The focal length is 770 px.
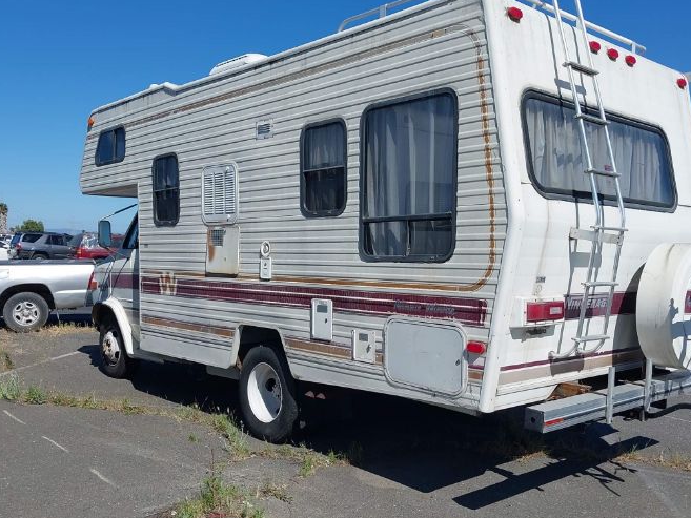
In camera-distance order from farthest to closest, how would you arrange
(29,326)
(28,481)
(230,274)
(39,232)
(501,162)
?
(39,232) > (29,326) > (230,274) > (28,481) > (501,162)

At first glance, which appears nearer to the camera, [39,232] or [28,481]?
[28,481]

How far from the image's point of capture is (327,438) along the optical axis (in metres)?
6.58

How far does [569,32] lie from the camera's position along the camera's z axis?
522 centimetres

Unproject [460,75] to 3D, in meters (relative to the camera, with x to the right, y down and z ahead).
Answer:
(0.72, -1.15, 4.79)

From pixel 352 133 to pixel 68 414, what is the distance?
3.92 m

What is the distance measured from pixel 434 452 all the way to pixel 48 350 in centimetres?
703

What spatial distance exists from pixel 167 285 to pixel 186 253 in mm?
480

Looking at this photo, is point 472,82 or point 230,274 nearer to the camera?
point 472,82

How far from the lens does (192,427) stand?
7.02m

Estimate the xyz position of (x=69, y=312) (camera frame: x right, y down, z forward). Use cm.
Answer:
(-582, 113, 1644)

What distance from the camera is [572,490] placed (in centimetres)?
535

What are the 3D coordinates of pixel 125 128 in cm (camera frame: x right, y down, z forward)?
(-237, -141, 838)

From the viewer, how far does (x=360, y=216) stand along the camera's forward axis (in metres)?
5.48

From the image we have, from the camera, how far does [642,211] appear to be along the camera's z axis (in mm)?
5593

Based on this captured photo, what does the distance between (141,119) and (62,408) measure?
3008 mm

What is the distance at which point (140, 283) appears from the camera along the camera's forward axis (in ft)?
26.7

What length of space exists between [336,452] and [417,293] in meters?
1.83

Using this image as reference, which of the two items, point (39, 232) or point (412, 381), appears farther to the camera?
point (39, 232)

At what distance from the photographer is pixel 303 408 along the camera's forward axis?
621 centimetres

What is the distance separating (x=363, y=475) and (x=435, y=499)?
2.20ft

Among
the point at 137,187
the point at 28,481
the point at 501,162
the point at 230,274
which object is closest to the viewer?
the point at 501,162

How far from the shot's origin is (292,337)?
6079 millimetres
